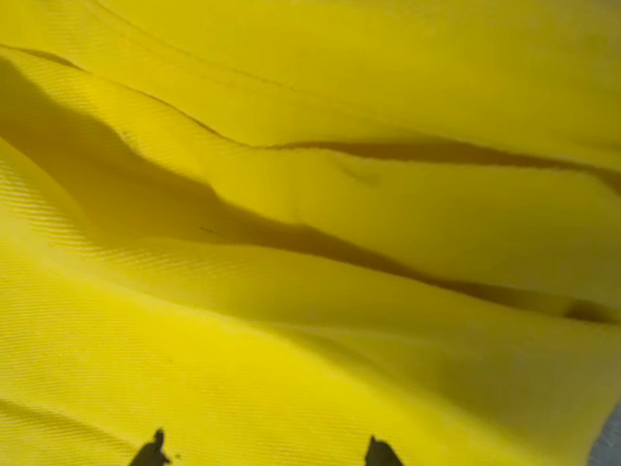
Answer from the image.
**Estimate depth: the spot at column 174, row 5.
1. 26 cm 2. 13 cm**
2. 13 cm

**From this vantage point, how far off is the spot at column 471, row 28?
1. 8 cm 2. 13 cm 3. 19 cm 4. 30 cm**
2. 13 cm

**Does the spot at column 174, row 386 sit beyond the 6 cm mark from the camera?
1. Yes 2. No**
1. Yes

